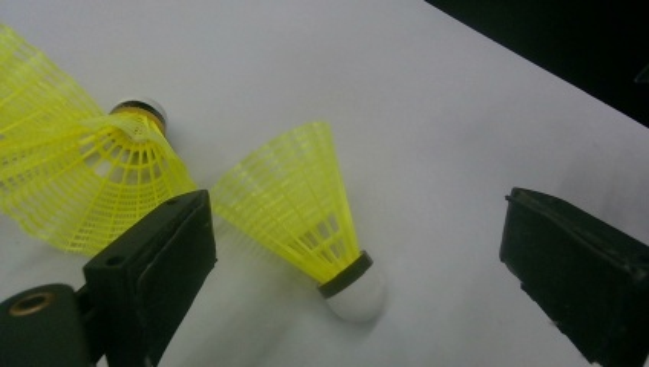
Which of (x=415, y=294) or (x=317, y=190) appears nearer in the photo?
(x=317, y=190)

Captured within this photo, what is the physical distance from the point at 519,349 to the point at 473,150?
0.440 ft

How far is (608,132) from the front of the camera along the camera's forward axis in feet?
0.977

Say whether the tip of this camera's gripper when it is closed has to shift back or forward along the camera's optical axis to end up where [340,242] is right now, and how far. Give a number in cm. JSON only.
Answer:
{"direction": "forward", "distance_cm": 2.2}

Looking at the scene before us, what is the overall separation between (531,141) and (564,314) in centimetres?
23.7

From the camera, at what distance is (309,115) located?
227mm

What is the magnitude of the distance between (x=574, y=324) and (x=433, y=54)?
305 millimetres

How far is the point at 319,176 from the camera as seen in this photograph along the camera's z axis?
0.431 feet

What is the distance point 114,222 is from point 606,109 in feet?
1.390

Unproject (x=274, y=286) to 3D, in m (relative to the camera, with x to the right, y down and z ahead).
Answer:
(-0.022, 0.047, 0.148)

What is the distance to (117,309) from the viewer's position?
0.058 m

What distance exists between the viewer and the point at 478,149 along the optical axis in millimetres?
242

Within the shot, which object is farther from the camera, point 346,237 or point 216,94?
point 216,94

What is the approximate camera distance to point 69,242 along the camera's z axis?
137mm

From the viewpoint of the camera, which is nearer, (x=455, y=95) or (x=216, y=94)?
(x=216, y=94)

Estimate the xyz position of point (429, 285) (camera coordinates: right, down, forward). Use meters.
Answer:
(0.053, 0.051, 0.165)

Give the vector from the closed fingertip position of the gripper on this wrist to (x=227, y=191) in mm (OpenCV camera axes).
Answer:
(-46, -3, 11)

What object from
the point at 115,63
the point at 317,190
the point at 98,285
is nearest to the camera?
the point at 98,285

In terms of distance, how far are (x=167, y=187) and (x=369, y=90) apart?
16.8 cm

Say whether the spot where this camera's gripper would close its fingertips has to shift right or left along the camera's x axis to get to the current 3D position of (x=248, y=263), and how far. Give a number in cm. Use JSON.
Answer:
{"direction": "left", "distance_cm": 4.5}

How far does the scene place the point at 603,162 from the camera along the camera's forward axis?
266 millimetres

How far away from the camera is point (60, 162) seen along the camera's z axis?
143 mm

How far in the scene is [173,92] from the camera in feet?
0.701

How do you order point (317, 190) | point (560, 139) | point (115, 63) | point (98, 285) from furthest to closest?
1. point (560, 139)
2. point (115, 63)
3. point (317, 190)
4. point (98, 285)

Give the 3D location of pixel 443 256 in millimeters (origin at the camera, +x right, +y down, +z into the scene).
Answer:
(64, 40, 178)

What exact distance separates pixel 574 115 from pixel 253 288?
326 mm

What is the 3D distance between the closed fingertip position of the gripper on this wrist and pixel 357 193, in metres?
0.081
